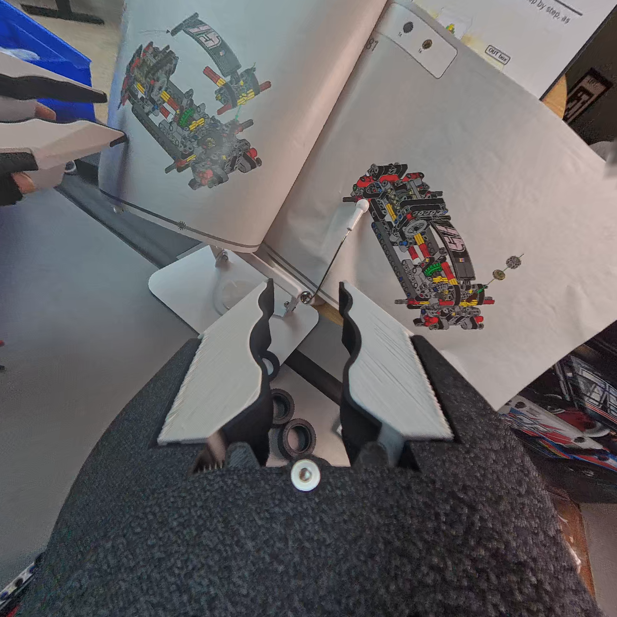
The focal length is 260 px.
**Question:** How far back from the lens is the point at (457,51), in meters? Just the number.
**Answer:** 0.161

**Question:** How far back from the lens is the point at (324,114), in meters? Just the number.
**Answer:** 0.188

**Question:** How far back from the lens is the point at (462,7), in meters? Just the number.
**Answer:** 0.162

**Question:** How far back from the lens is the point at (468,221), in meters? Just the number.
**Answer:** 0.188

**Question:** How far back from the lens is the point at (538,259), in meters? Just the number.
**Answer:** 0.183

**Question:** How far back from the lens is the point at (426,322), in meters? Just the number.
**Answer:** 0.217

